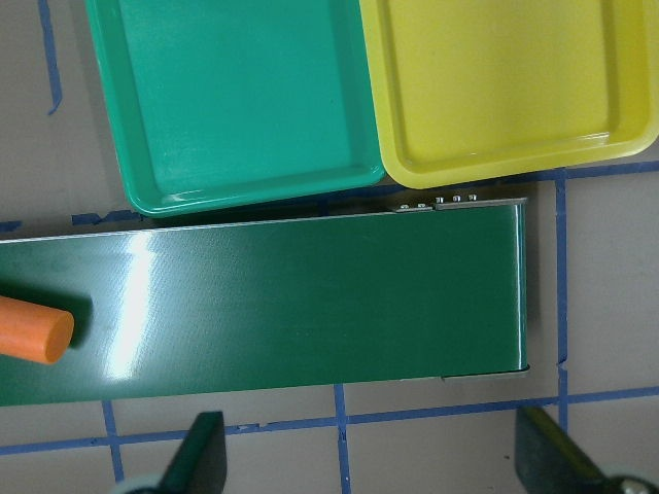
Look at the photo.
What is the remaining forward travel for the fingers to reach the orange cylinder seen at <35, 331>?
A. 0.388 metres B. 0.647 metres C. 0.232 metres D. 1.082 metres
C. 0.232 metres
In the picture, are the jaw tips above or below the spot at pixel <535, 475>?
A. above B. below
A. above
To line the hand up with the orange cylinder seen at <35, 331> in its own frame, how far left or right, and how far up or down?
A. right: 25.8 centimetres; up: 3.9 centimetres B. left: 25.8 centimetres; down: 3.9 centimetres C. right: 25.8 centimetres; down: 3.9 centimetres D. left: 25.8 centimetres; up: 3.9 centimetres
B. left: 25.8 centimetres; down: 3.9 centimetres
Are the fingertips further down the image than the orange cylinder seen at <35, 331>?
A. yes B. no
A. yes
